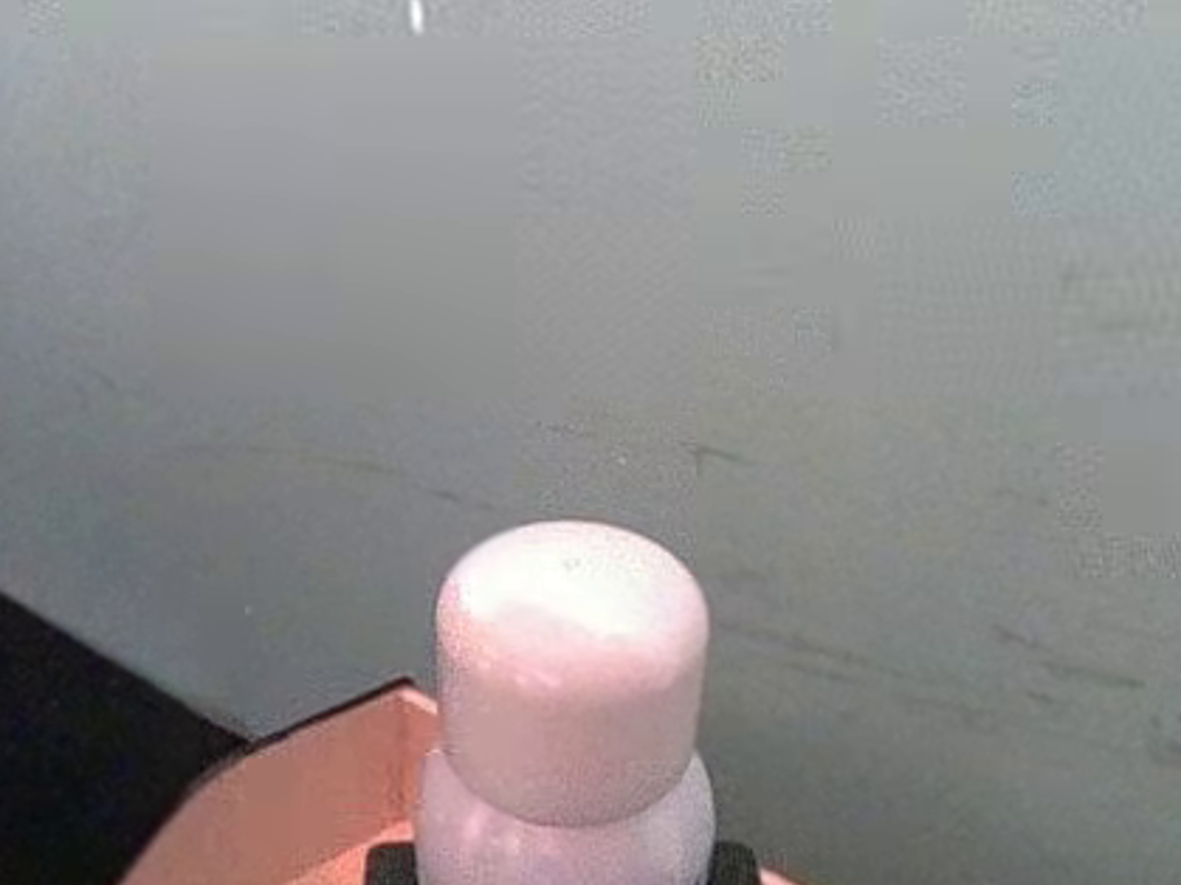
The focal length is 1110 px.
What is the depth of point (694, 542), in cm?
38.8
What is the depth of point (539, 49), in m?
0.372
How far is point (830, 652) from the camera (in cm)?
36.3
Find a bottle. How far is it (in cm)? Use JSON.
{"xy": [562, 813], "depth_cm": 12.8}
